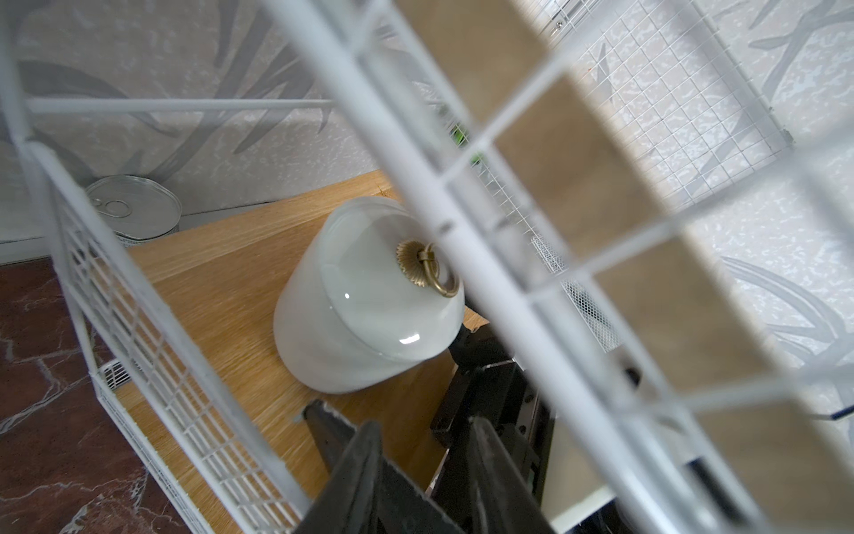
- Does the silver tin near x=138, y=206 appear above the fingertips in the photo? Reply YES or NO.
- YES
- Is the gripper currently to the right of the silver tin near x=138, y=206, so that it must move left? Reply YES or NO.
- YES
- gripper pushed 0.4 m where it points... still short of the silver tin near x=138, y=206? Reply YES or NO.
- NO
